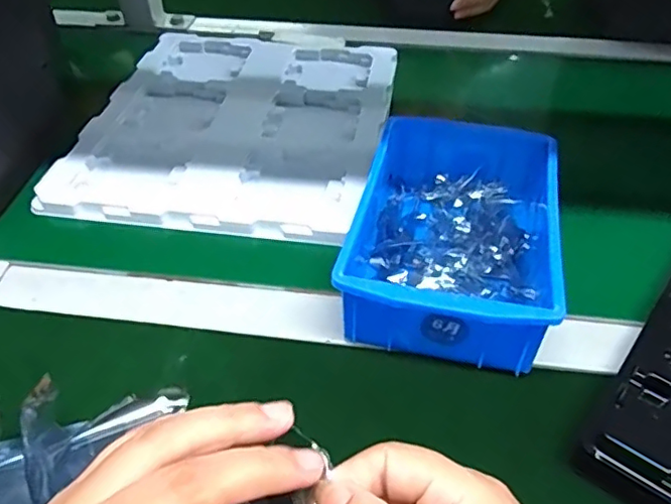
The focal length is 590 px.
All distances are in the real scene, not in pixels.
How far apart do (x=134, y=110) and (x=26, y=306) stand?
0.25 meters

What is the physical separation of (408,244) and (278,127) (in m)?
0.21

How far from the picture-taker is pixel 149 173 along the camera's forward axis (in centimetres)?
52.6

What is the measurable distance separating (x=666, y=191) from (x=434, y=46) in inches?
12.32

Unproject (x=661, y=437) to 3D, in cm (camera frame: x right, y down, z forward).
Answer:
(17.0, 9.7, 30.9)

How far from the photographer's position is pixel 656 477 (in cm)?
29.7

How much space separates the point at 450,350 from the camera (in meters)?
0.37

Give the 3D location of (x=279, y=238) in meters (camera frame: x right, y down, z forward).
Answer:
(-0.045, -0.011, 0.472)

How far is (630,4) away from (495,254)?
0.48 m

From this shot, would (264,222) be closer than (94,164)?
Yes

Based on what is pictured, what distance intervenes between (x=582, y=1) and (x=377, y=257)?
0.55 metres

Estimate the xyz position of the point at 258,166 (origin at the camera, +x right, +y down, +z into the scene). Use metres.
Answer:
(-0.069, -0.076, 0.531)

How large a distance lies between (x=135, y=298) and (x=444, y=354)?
0.22 metres

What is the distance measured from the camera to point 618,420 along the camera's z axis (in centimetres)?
31.9

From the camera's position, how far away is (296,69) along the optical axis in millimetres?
665

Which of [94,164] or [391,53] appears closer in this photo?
[94,164]

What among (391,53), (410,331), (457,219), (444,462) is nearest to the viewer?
(444,462)

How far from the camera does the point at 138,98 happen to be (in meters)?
0.61

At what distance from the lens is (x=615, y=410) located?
1.064ft

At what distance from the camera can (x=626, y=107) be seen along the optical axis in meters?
0.66

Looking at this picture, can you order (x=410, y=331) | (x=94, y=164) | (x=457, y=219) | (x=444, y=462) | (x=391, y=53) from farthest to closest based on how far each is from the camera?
(x=391, y=53)
(x=94, y=164)
(x=457, y=219)
(x=410, y=331)
(x=444, y=462)

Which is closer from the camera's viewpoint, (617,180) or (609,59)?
(617,180)

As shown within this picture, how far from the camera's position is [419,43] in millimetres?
717
